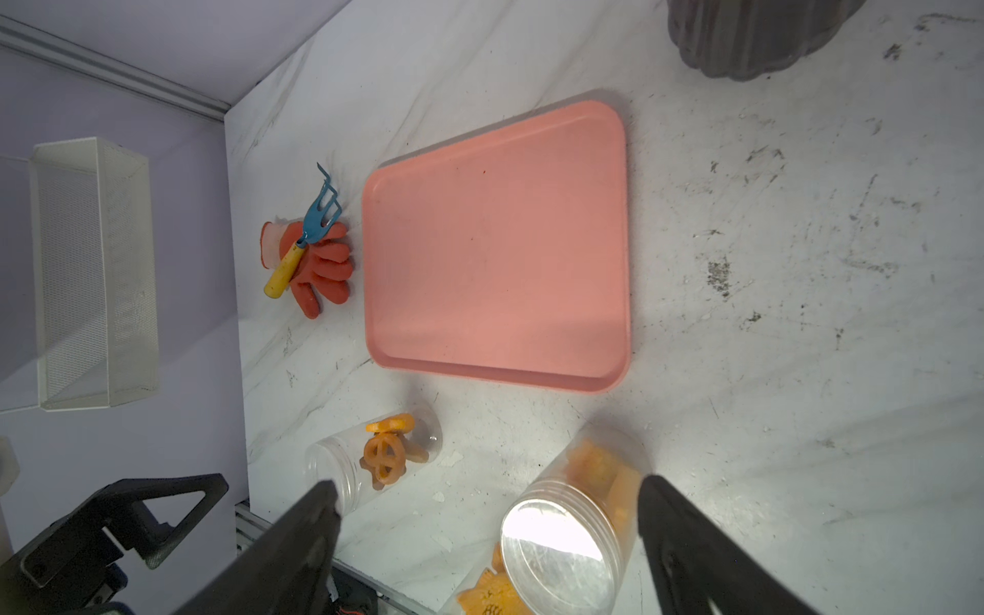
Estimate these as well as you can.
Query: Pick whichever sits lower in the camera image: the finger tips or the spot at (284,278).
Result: The finger tips are lower in the camera image.
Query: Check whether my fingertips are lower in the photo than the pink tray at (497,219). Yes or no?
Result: Yes.
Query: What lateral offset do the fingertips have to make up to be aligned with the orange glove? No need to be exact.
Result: About 0.22 m to the left, I think.
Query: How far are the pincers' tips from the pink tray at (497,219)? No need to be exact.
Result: Roughly 0.27 m.
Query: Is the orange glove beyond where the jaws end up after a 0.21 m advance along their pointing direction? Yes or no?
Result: yes
